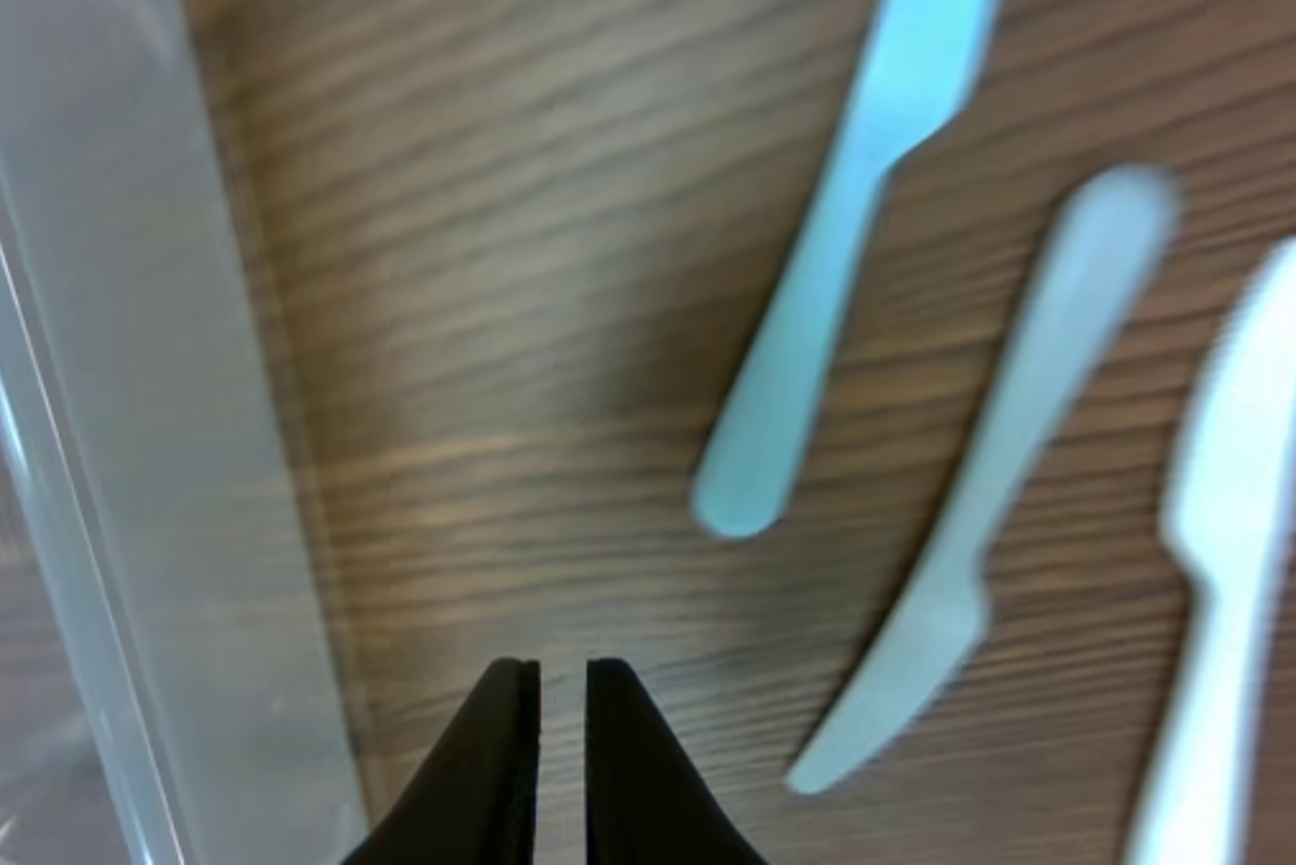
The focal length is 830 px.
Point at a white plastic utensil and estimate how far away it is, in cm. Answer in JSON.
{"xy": [1118, 218], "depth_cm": 17.8}
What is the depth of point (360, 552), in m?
0.23
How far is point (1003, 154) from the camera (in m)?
0.18
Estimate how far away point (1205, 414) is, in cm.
18.7
